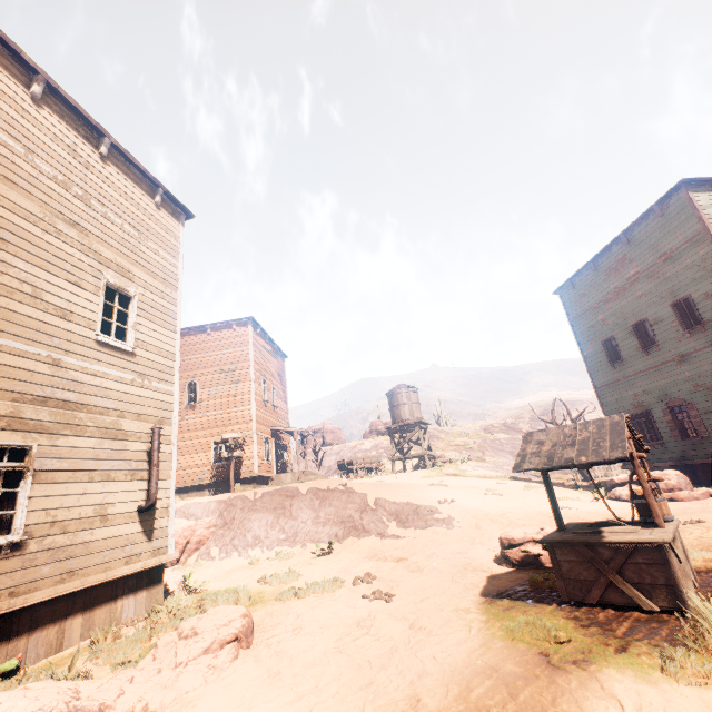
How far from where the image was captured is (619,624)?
4.14 meters

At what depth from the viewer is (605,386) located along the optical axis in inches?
729

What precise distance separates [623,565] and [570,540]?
0.61m

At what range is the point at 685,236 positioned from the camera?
1390cm

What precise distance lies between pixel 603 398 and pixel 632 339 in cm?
365

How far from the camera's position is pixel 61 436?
21.8ft

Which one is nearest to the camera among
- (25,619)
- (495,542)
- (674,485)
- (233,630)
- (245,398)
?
(233,630)

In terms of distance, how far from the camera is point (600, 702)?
289 centimetres

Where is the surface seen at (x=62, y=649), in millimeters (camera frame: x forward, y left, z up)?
(6012, 4950, -4950)

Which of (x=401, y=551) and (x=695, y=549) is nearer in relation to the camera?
(x=695, y=549)

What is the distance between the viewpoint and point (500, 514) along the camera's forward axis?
11664 millimetres

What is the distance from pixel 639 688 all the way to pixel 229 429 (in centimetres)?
2143

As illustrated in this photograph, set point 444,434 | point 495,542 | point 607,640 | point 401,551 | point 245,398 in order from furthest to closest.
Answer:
point 444,434 → point 245,398 → point 401,551 → point 495,542 → point 607,640

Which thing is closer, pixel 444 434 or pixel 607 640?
pixel 607 640

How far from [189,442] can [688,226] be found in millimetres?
26507

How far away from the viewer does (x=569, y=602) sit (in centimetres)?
500

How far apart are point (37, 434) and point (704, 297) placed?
67.1 feet

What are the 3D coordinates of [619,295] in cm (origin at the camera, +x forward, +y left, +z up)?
(1716, -1268, 292)

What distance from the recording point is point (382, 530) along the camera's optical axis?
1224 cm

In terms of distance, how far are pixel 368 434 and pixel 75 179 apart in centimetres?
4685

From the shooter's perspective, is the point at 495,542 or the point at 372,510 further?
the point at 372,510

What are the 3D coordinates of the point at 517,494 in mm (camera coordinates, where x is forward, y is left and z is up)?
(15359, -6984, -5976)

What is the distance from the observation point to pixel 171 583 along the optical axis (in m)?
9.61
